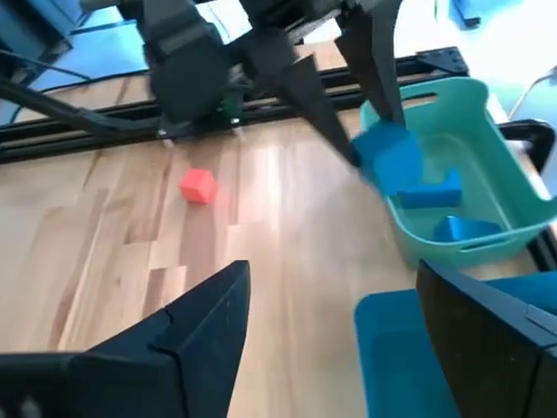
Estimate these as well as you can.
Quick check: fingertips to the teal bin located at (x=494, y=174), along the approach axis, how far? Roughly 12.0 in
right shift needed to reach the teal bin located at (x=494, y=174)? Yep
